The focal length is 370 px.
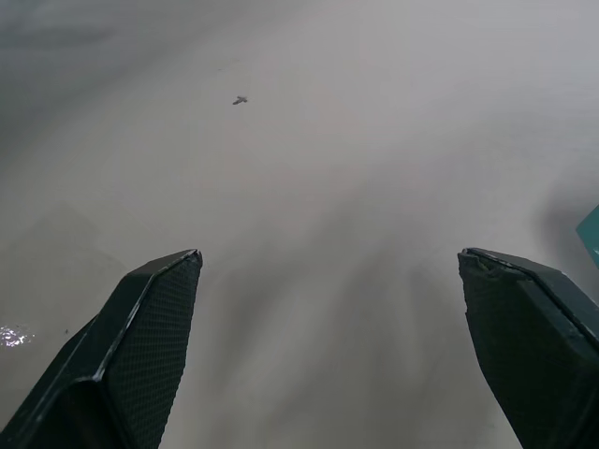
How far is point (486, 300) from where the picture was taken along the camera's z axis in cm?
8.2

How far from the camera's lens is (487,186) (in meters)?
0.14

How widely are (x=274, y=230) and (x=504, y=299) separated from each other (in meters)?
0.09

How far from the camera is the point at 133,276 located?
0.08 metres

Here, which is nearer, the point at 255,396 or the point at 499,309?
the point at 499,309

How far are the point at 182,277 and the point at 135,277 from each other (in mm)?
15

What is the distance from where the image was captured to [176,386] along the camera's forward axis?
81 mm

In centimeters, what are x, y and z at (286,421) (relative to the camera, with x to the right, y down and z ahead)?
(-0.2, 5.7, 10.6)

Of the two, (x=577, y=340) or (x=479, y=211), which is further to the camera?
(x=479, y=211)

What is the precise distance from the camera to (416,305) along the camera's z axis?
0.384ft

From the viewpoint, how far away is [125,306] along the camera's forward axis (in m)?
0.07

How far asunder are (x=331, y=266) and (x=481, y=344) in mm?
57

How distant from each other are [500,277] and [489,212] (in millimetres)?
60

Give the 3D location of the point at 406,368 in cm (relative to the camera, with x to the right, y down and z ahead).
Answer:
(3.2, 4.2, 10.6)

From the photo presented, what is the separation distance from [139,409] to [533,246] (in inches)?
4.78

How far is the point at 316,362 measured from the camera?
113 mm

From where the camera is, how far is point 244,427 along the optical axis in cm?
10.6

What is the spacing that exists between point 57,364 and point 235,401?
62mm

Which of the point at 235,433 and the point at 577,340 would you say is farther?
the point at 235,433

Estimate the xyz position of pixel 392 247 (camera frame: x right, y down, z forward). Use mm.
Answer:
(35, 8, 131)

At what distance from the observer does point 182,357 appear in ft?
0.28
